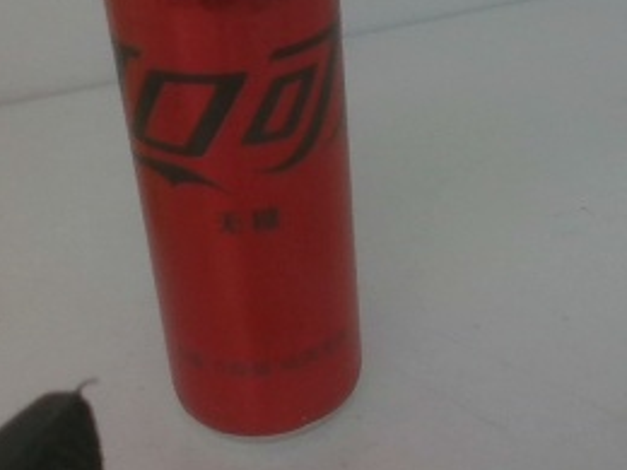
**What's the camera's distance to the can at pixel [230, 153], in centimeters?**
Approximately 26.0 cm.

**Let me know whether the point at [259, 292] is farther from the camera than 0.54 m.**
Nope

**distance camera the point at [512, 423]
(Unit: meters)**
The depth is 0.321 m.

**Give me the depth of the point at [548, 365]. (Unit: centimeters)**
Somewhere near 34.3 cm.

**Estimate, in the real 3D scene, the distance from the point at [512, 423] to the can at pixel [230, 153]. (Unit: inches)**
Approximately 4.9 in.

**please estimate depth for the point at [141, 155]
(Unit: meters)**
Close to 0.274 m.

